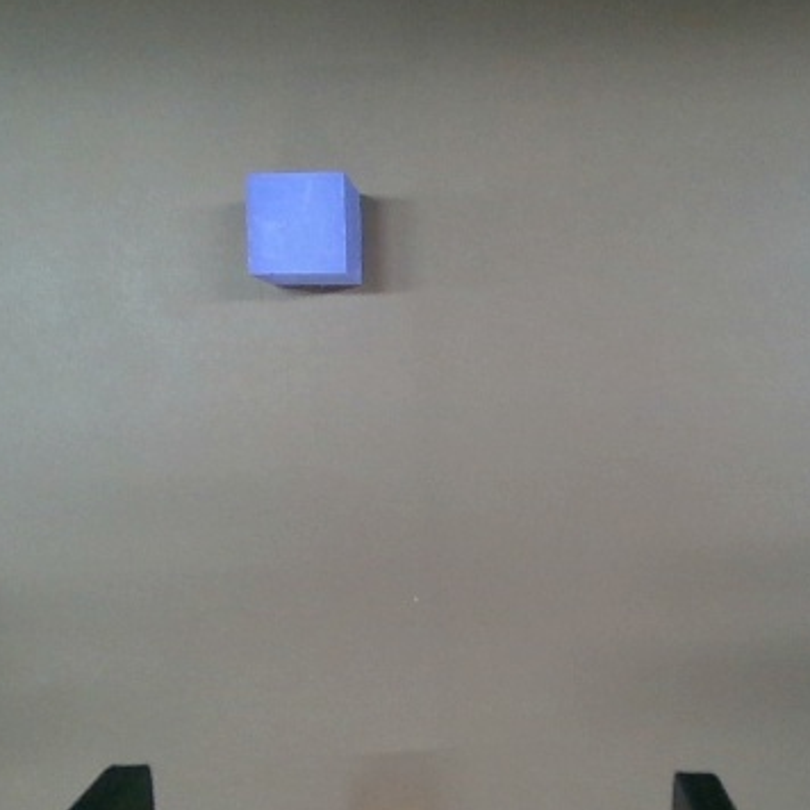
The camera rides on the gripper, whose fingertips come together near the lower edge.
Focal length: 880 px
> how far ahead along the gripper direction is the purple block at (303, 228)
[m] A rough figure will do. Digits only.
0.38
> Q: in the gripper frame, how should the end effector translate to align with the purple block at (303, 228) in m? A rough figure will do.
0.09 left, then 0.16 up
